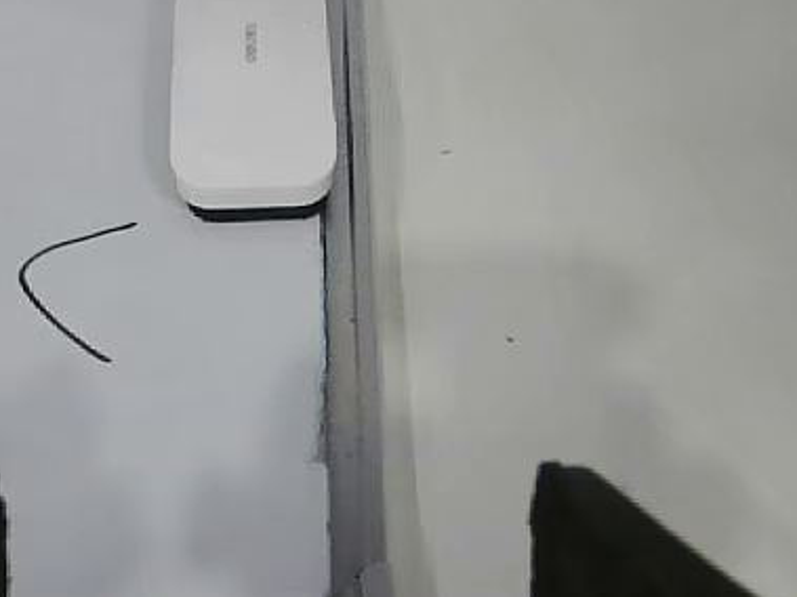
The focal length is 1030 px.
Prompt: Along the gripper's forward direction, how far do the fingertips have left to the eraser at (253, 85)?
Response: 11.6 in

